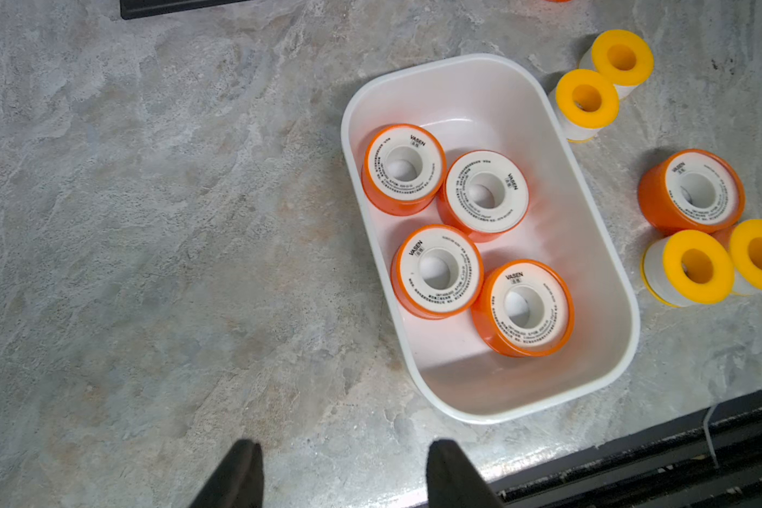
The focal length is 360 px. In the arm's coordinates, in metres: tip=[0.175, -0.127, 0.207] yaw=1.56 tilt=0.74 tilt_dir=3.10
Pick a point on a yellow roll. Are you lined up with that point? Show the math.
Yellow roll: pixel (761, 247)
Spot straight below the gripper: (339, 385)
Error right in the picture ≈ 0.352 m
Error up in the picture ≈ 0.104 m
Picture right, in the arm's axes = (cos(yaw), sin(yaw)) = (cos(1.56), sin(1.56)) = (0.011, 1.000)
Picture up, in the arm's axes = (-sin(yaw), cos(yaw)) = (-1.000, 0.011)
Move = error right × picture right + error up × picture up = 0.352 × (0.011, 1.000) + 0.104 × (-1.000, 0.011) = (-0.100, 0.353) m
Target = tip + move = (0.175, -0.127) + (-0.100, 0.353) = (0.075, 0.226) m
Length of the move = √((-0.100)² + 0.353²) = 0.367 m
Lined up (within 0.02 m)? 0.367 ≥ 0.02, so no
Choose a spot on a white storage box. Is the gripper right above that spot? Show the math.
White storage box: pixel (472, 98)
Spot straight below the gripper: (339, 385)
Error right in the picture ≈ 0.117 m
Error up in the picture ≈ 0.227 m
Picture right, in the arm's axes = (cos(yaw), sin(yaw)) = (cos(1.56), sin(1.56)) = (0.011, 1.000)
Picture up, in the arm's axes = (-sin(yaw), cos(yaw)) = (-1.000, 0.011)
Move = error right × picture right + error up × picture up = 0.117 × (0.011, 1.000) + 0.227 × (-1.000, 0.011) = (-0.226, 0.119) m
Target = tip + move = (0.175, -0.127) + (-0.226, 0.119) = (-0.051, -0.008) m
Length of the move = √((-0.226)² + 0.119²) = 0.255 m
Lined up (within 0.02 m)? 0.255 ≥ 0.02, so no
